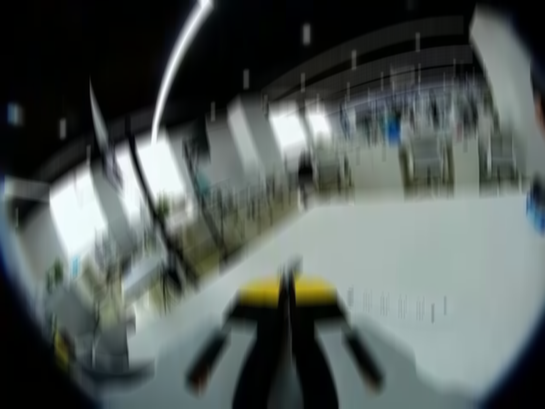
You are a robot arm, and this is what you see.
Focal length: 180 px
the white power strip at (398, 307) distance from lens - 0.27 m
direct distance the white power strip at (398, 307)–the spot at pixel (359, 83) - 6.49 m
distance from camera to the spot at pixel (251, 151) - 4.39 m
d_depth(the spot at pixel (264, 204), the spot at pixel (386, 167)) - 2.03 m
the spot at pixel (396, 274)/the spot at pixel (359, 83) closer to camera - the spot at pixel (396, 274)
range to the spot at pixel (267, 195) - 3.33 m
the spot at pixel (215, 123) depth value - 4.71 m
